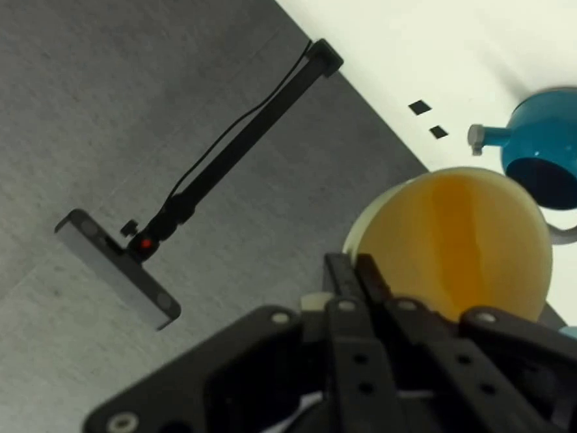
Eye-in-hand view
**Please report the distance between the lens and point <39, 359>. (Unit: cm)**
About 84.2 cm.

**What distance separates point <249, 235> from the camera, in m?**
About 0.941 m.

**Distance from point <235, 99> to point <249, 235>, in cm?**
About 29.3 cm.

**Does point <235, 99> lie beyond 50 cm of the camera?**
Yes.

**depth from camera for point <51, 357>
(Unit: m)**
About 0.849 m.

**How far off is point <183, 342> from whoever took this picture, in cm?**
About 88.6 cm.

